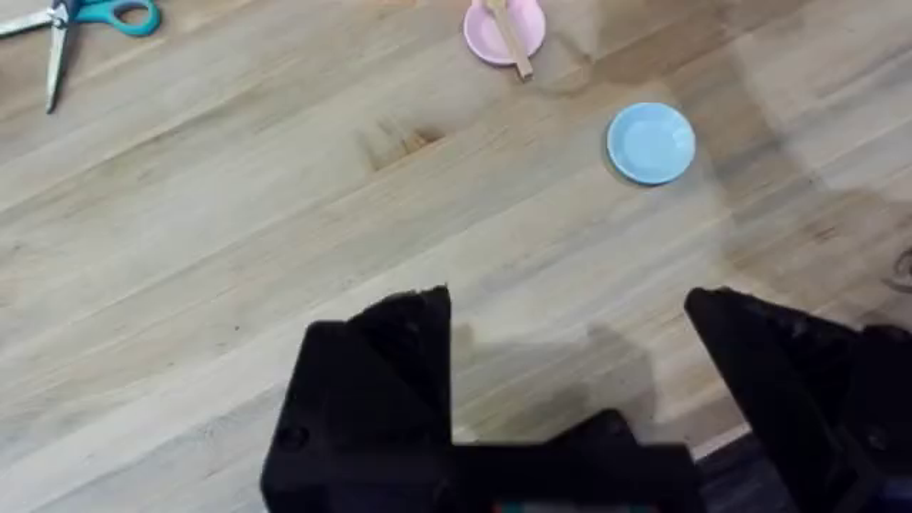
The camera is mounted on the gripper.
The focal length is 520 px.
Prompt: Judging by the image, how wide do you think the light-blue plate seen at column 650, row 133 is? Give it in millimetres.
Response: 79 millimetres

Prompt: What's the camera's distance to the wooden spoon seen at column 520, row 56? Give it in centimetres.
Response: 49.6 centimetres

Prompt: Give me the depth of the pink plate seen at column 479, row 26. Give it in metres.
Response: 0.512 metres

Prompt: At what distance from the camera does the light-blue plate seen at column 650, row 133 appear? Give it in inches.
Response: 19.1 inches

